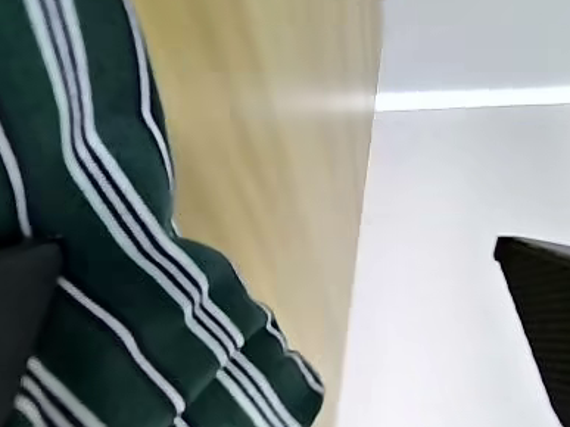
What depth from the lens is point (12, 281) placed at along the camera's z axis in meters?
0.076

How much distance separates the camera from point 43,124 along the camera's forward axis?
85 millimetres

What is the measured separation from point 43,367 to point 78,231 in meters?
0.031

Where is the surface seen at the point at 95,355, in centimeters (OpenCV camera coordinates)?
(-4.4, 3.3, 10.0)

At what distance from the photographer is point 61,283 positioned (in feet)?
0.322

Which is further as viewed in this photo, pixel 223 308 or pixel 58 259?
pixel 223 308

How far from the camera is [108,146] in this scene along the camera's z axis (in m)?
0.100

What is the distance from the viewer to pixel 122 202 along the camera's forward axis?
104 mm

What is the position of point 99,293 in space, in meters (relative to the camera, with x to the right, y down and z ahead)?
(-0.045, 0.020, 0.104)

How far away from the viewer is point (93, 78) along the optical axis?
94 millimetres

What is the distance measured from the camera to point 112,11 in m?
0.095

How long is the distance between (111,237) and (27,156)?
0.028 meters

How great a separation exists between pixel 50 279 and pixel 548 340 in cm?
9.6

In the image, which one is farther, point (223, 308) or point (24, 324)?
point (223, 308)

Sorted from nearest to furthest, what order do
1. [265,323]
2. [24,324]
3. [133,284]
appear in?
[24,324] < [133,284] < [265,323]

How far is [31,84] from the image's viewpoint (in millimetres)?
82

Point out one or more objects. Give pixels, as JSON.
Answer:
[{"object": "pale floor", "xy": [436, 279]}]

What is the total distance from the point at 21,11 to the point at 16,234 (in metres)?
0.042
